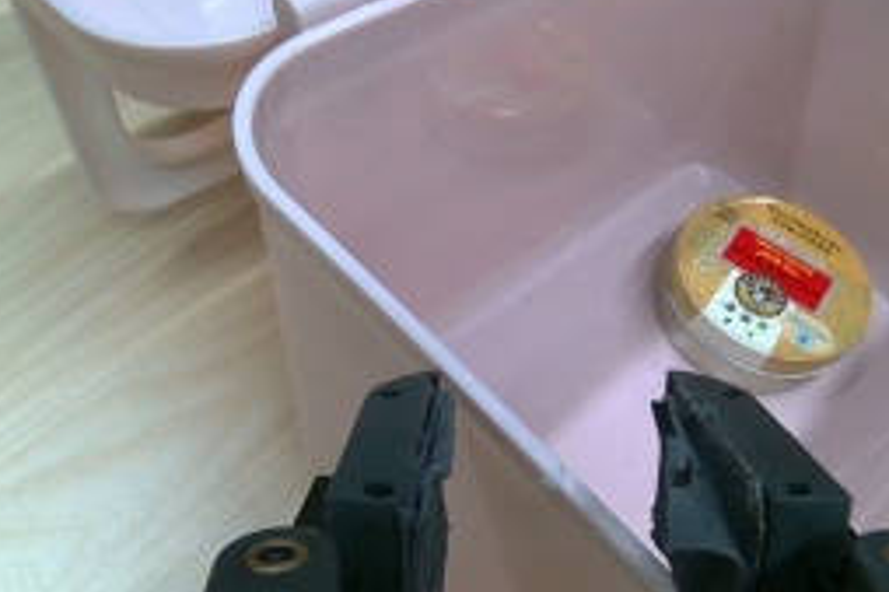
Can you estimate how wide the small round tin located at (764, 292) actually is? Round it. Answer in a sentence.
The width of the small round tin located at (764, 292) is 7 centimetres.
